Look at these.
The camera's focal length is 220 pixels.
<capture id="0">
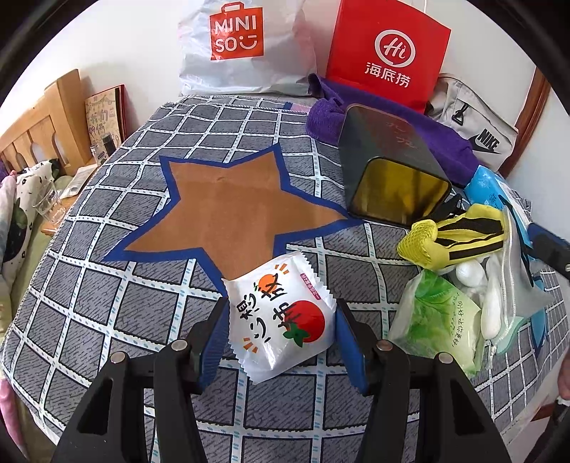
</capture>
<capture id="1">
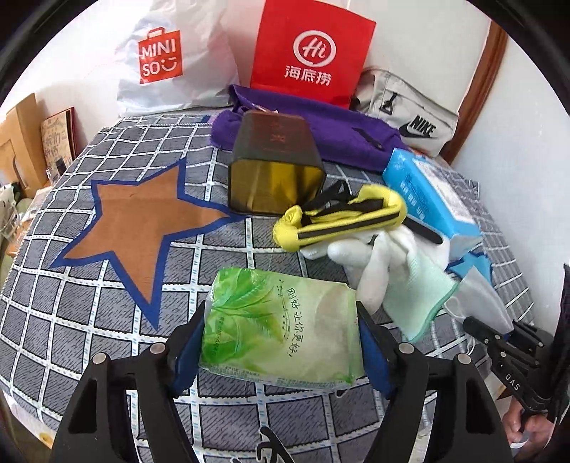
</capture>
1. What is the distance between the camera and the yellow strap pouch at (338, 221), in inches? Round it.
5 in
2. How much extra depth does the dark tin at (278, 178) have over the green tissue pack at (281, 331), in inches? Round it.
3 in
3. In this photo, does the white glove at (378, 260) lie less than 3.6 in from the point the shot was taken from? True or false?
false
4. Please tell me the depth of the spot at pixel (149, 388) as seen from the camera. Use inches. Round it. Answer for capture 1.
2 in
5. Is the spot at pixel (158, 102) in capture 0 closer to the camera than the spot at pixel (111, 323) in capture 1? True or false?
false
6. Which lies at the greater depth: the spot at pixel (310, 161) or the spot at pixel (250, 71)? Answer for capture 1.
the spot at pixel (250, 71)
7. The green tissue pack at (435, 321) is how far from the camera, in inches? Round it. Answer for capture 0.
4 in
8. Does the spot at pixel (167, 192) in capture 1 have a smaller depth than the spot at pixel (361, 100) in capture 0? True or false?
true
